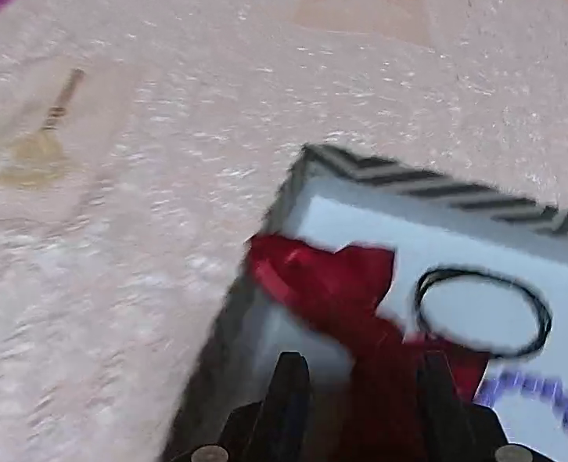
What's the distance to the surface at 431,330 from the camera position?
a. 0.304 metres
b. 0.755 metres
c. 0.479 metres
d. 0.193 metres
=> d
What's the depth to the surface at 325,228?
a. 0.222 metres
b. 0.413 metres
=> a
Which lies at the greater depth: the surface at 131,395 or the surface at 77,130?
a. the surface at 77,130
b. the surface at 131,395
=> a
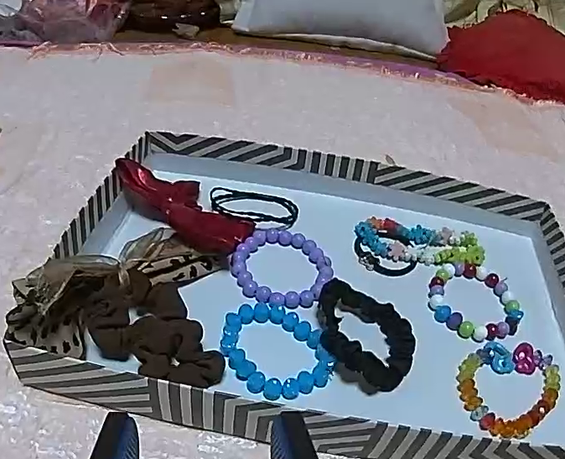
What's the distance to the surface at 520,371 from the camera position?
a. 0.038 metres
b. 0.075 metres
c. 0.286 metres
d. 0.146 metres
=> c
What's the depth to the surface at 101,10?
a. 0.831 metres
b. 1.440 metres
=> a
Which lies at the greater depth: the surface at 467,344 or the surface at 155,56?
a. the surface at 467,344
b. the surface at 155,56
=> b
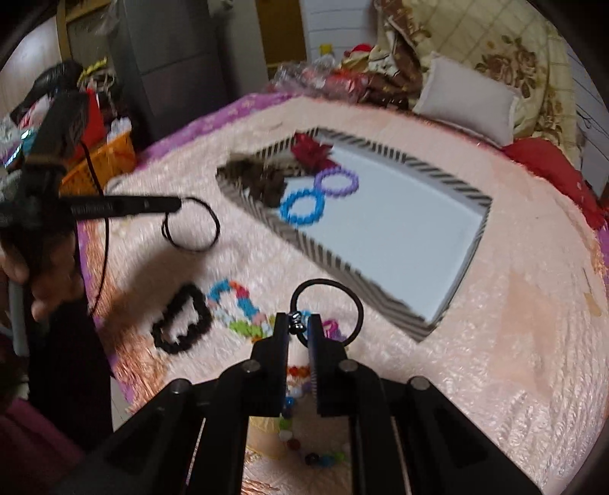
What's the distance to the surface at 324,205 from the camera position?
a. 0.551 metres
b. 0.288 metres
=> b
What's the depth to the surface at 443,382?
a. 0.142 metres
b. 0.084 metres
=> a
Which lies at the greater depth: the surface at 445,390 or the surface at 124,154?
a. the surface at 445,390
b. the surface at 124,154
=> b
